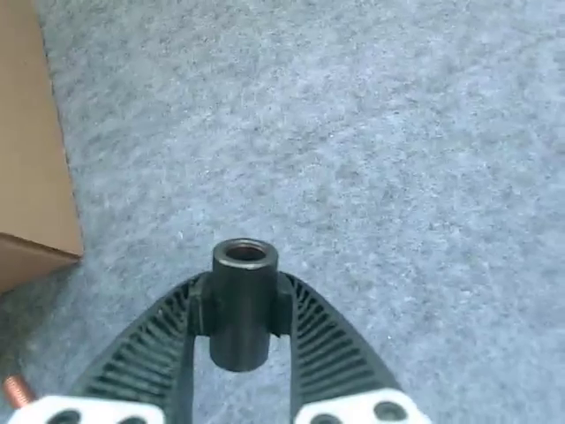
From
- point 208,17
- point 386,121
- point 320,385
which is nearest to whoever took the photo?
point 320,385

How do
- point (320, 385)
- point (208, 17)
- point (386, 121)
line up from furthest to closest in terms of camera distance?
1. point (208, 17)
2. point (386, 121)
3. point (320, 385)

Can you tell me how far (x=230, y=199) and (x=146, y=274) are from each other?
54 millimetres

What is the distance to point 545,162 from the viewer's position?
16.9 cm

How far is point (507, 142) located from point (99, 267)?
0.198 metres

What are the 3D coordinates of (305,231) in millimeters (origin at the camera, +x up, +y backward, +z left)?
(-12, -183, -13)

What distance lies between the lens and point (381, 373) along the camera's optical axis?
3.30 inches

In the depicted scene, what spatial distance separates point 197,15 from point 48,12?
0.356 feet

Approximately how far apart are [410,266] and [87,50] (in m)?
0.223

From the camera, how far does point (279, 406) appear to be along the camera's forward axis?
0.163m

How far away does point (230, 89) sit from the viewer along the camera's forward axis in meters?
0.215

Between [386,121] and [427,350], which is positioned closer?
[427,350]

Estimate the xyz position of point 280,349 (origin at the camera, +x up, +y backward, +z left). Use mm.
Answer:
(-60, -170, -2)

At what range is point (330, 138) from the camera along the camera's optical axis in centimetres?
19.4

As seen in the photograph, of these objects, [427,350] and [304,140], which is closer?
[427,350]

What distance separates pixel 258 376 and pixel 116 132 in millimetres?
149

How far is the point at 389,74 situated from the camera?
0.198m

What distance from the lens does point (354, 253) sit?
17.5 cm

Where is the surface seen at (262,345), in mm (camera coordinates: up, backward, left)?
(-41, -118, 4)

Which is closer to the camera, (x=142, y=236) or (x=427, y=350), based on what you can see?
(x=427, y=350)

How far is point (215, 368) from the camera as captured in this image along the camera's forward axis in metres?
0.173

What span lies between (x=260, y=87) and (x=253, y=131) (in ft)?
0.083

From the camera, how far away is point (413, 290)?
0.165m
